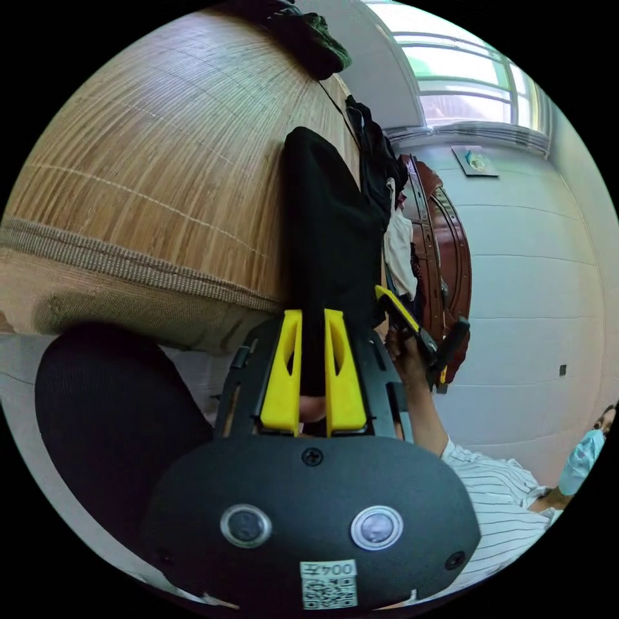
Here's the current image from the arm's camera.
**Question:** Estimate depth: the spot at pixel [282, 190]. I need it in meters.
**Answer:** Estimated at 0.185 m.

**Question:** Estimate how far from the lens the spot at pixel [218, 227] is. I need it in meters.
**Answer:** Somewhere near 0.121 m.

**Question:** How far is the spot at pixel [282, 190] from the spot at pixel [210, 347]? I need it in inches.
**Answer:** Roughly 7.9 in in a straight line.

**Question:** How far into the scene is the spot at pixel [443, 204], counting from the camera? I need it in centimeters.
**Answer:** It's about 136.7 cm away.

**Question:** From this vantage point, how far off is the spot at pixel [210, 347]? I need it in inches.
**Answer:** Its depth is about 7.2 in.

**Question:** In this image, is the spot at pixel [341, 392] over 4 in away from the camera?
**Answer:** No

